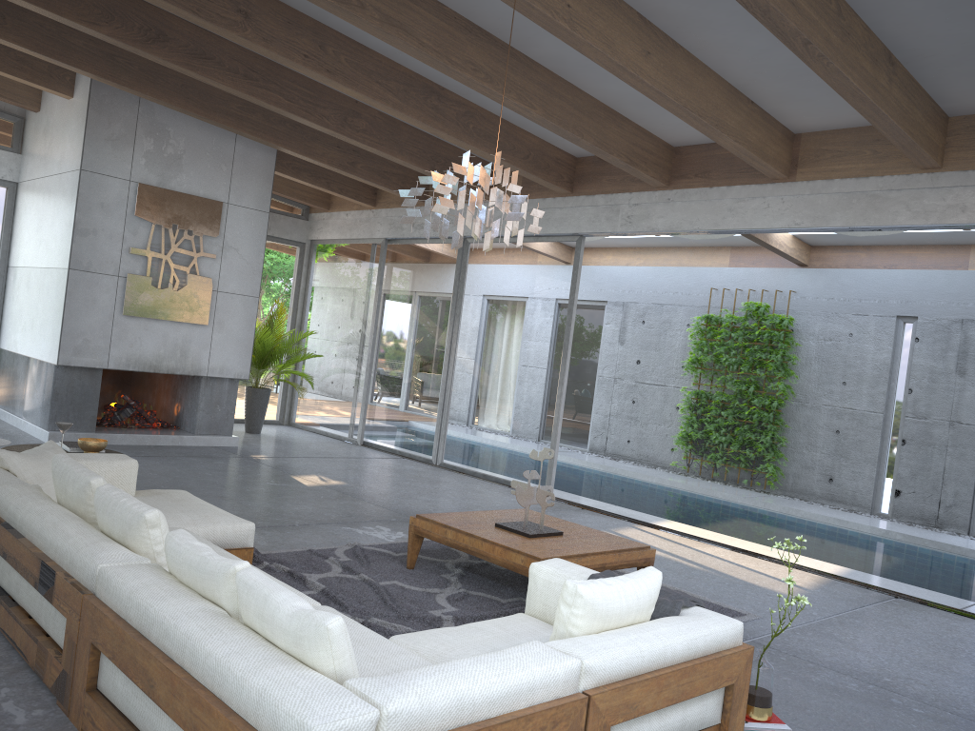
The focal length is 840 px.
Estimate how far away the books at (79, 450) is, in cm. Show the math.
Endpoints: (57, 444), (105, 447)
True size ~ 31.8 cm
Size in the image = sqrt((105 - 57)**2 + (447 - 444)**2) = 48 px
Distance = focal length * true size / size in the image = 840 * 31.8 / 48 = 556.5 cm
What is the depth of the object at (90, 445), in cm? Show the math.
Endpoints: (78, 444), (107, 444)
True size ~ 18.7 cm
Size in the image = 107 - 78 = 29 px
Distance = focal length * true size / size in the image = 840 * 18.7 / 29 = 541.7 cm
